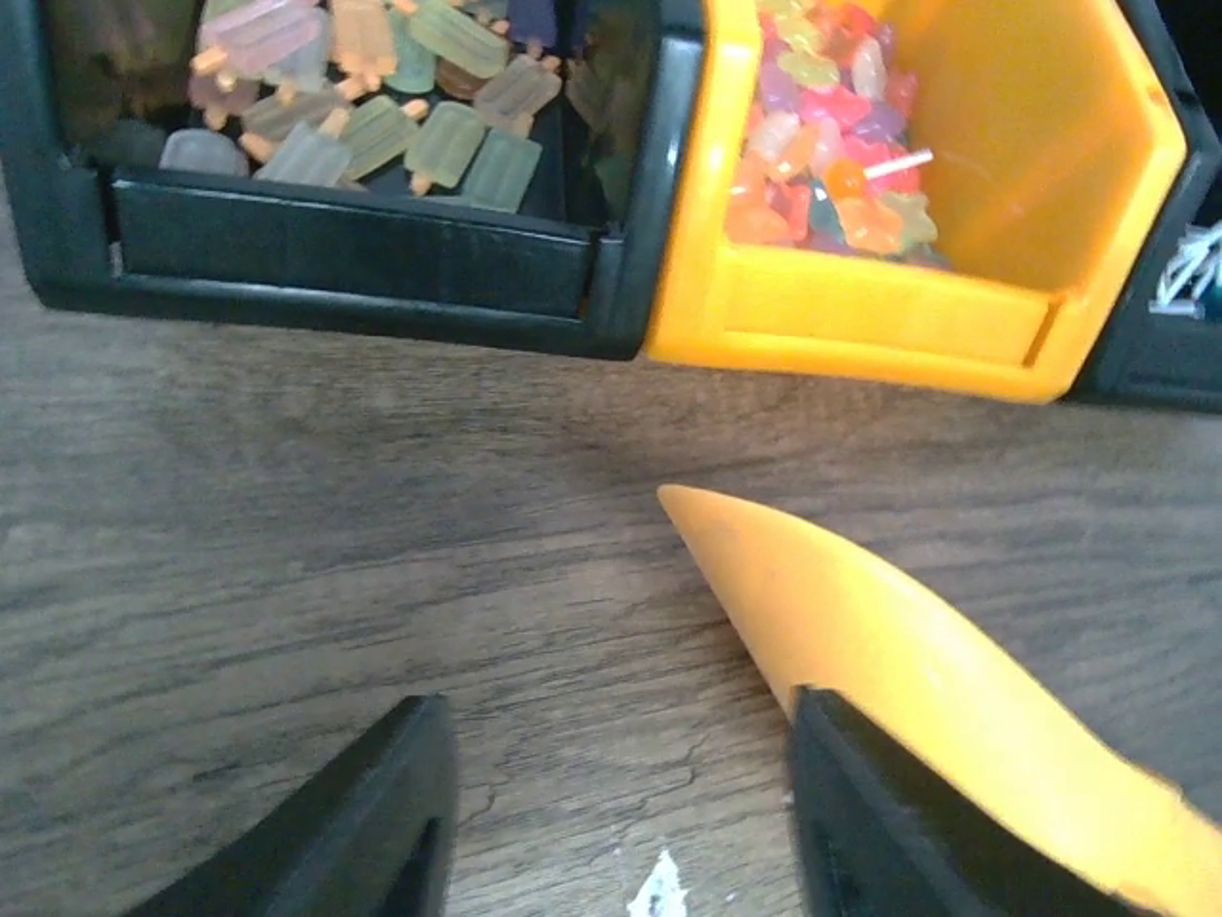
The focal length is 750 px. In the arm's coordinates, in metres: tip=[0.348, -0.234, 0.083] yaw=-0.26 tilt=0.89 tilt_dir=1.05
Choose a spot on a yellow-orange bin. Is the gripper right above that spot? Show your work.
Yellow-orange bin: pixel (1045, 119)
Going straight down, the gripper lands at: (521, 760)
Offset right in the image ~ 0.126 m
Offset up in the image ~ 0.161 m
Image right, in the arm's axes = (cos(yaw), sin(yaw)) = (cos(-0.26), sin(-0.26)) = (0.966, -0.257)
Image up, in the arm's axes = (-sin(yaw), cos(yaw)) = (0.257, 0.966)
Move = offset right * image right + offset up * image up = 0.126 * (0.966, -0.257) + 0.161 * (0.257, 0.966) = (0.163, 0.123) m
Target = tip + move = (0.348, -0.234) + (0.163, 0.123) = (0.511, -0.111) m
Distance to move = sqrt(0.163**2 + 0.123**2) = 0.204 m
Lined up (within 0.02 m)? 0.204 >= 0.02, so no
